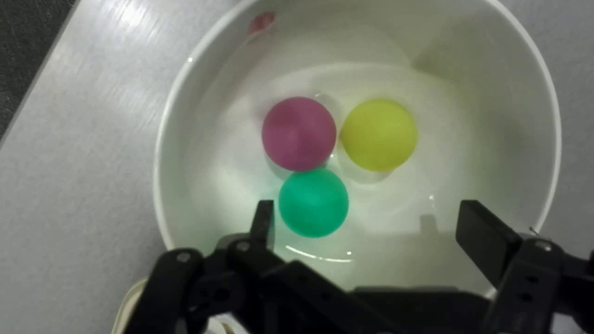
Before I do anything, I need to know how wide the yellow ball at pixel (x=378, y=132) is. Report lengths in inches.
About 1.5 in.

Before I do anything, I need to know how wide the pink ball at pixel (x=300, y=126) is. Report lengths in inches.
About 1.5 in.

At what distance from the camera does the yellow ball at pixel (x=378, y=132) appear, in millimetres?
About 179 mm.

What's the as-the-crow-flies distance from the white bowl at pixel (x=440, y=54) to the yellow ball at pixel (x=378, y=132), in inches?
About 1.9 in.

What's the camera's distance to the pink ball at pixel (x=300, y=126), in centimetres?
About 16.9 cm.

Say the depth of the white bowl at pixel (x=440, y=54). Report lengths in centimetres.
About 17.0 cm.

